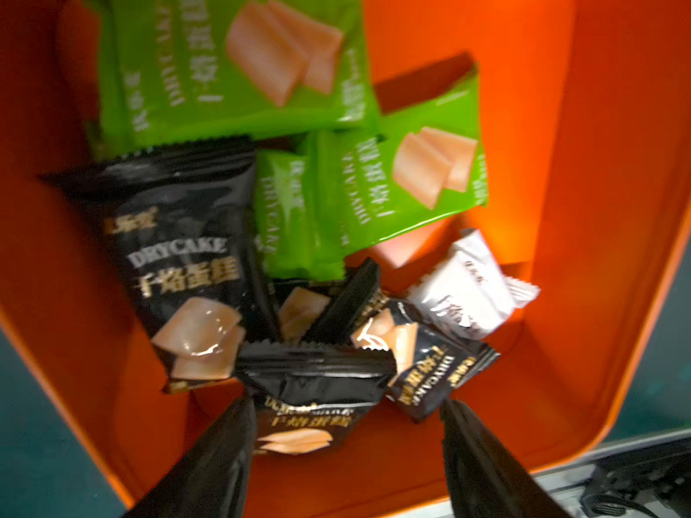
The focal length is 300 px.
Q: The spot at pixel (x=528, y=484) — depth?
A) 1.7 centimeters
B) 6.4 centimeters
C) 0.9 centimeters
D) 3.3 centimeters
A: B
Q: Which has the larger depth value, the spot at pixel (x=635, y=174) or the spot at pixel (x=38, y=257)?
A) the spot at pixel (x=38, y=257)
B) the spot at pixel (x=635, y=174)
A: B
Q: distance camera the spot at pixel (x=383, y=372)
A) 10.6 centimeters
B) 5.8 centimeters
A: A
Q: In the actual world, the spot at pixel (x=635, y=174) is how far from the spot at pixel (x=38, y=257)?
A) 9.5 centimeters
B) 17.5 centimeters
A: B
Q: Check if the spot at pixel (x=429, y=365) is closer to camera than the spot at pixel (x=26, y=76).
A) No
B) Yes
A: A
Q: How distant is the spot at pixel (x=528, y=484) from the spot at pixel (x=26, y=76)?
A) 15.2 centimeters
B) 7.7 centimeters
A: A
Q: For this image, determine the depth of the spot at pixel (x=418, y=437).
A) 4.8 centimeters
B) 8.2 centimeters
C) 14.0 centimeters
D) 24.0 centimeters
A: C
